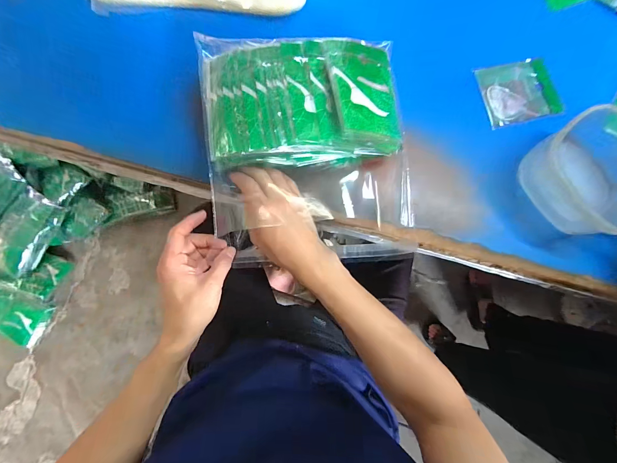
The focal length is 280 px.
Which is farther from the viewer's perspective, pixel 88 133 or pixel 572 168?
pixel 572 168

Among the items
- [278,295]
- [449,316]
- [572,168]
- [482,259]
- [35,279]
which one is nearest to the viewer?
[482,259]

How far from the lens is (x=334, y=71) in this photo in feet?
1.125

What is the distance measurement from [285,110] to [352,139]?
0.088m

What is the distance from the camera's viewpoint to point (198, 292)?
1.073 feet

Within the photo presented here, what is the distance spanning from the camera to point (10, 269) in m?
0.910

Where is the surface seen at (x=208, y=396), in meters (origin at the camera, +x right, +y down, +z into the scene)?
(-0.145, 0.238, 0.403)

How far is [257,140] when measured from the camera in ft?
1.085

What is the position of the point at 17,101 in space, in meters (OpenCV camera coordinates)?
(-0.388, -0.173, 0.373)

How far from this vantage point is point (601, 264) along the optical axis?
1.452 feet

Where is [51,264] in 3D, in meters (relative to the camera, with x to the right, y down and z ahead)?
(-0.908, 0.117, 0.990)

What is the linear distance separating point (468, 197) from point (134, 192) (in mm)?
1071

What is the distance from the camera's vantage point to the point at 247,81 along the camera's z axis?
339 millimetres

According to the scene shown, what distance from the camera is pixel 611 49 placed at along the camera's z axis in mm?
509

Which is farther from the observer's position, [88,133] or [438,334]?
[438,334]

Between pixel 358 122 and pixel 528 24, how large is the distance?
492 millimetres

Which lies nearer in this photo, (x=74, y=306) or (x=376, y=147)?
(x=376, y=147)

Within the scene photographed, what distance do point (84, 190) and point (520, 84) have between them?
126.4 cm

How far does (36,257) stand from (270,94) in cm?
109.0

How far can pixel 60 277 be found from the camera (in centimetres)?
101.0

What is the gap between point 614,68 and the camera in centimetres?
50.6

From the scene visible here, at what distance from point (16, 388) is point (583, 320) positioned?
6.830 ft

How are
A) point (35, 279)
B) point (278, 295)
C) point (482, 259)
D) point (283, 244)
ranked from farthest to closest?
point (35, 279) → point (278, 295) → point (482, 259) → point (283, 244)
